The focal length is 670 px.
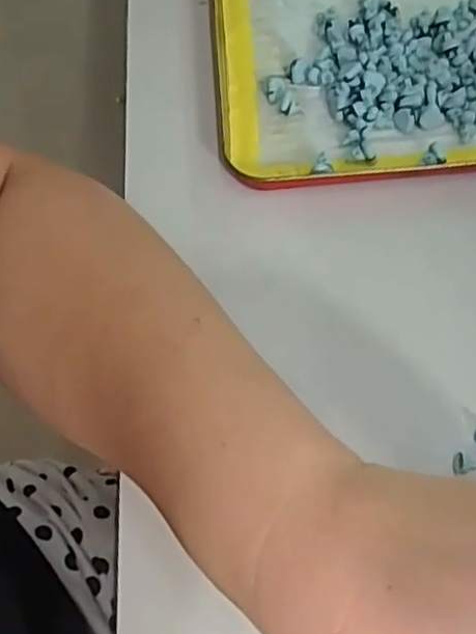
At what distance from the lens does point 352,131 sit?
33.7 cm

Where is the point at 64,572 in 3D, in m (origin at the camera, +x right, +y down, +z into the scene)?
(-0.102, 0.151, 0.399)

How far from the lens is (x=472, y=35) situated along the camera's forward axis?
35.7 cm

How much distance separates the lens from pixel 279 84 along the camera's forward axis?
360 millimetres

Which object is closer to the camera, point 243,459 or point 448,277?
point 243,459

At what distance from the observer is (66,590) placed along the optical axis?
390 millimetres

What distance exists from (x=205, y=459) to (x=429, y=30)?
28.2cm

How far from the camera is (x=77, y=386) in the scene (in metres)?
0.231

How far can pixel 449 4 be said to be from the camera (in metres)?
0.364

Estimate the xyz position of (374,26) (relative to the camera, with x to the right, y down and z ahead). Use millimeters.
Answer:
(74, -158, 363)

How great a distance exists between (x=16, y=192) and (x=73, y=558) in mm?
234

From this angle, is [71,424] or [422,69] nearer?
[71,424]

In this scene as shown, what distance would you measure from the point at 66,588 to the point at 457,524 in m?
0.288

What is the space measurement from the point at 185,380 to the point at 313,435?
4.4 centimetres

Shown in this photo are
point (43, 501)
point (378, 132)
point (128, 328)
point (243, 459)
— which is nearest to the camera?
point (243, 459)

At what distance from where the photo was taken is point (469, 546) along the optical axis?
0.544 feet

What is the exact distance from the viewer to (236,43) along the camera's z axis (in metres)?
0.378

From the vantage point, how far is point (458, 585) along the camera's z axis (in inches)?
6.22

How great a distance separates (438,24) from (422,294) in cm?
16.2

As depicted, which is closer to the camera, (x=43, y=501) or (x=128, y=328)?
(x=128, y=328)

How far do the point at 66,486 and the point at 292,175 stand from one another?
272 mm

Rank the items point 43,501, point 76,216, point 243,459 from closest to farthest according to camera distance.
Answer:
1. point 243,459
2. point 76,216
3. point 43,501

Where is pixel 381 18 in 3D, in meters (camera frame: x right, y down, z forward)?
(0.078, -0.163, 0.365)
